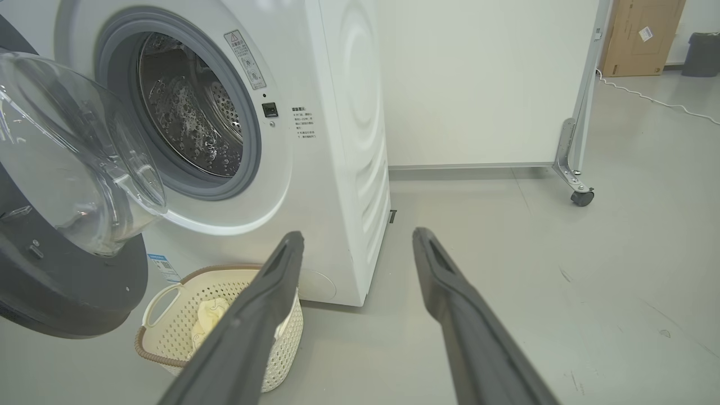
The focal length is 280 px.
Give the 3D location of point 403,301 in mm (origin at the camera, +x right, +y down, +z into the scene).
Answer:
(104, 236, 657)

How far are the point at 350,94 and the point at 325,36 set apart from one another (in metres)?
0.117

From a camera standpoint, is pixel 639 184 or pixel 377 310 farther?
pixel 639 184

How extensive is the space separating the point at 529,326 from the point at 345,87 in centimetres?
58.9

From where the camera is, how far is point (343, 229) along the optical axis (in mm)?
508

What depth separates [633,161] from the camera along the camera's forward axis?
1.052m

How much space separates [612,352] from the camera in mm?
494

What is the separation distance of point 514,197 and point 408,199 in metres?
0.365

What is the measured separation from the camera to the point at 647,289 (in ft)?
1.920

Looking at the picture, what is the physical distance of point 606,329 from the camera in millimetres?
530

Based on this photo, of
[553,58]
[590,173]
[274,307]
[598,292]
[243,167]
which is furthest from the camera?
[590,173]

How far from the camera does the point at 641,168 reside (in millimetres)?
1002

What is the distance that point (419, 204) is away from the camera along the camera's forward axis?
1005mm

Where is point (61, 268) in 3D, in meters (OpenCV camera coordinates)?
(-0.306, 0.068, 0.272)

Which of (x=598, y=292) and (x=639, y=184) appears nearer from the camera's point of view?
(x=598, y=292)

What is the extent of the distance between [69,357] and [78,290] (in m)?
0.615

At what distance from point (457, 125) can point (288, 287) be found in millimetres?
1022

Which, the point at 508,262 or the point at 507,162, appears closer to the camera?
the point at 508,262

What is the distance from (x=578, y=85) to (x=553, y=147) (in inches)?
8.23

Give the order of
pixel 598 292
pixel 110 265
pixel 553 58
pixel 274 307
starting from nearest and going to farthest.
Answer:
pixel 274 307 < pixel 110 265 < pixel 598 292 < pixel 553 58

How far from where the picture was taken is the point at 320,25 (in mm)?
366

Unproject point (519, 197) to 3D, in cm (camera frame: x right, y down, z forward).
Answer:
(55.5, -1.3, 95.7)

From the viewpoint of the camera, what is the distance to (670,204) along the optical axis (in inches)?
31.68
